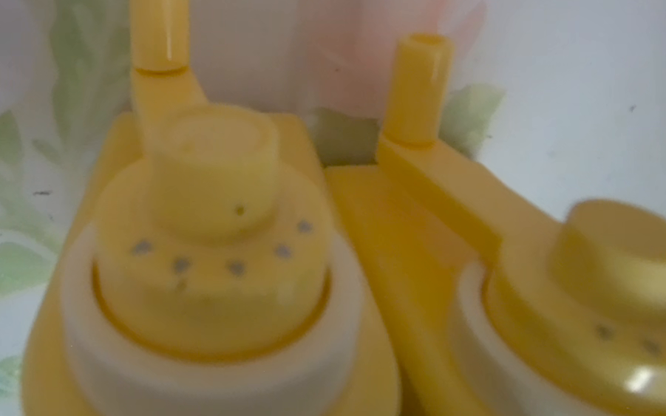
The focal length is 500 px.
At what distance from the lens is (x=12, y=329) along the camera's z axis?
134 millimetres

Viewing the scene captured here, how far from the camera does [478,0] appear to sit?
0.403 feet

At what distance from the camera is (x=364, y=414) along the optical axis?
6.7cm

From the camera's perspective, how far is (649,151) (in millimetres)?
164

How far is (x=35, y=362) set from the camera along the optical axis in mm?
61

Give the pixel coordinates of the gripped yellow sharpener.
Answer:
[205, 415]

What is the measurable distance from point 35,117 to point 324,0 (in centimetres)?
7.2

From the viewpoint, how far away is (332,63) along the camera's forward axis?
12.0cm

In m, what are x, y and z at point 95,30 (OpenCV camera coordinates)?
(-0.052, -0.036, 0.098)

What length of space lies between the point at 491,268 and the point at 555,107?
7.4 centimetres

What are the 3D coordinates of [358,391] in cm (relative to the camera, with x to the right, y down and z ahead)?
(0.2, 2.1, 6.8)

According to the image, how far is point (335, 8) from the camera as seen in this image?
0.369ft

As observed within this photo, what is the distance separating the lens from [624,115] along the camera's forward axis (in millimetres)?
155

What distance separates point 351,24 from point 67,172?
0.077 m

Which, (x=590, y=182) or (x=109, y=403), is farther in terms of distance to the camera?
(x=590, y=182)

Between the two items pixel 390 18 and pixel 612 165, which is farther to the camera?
pixel 612 165
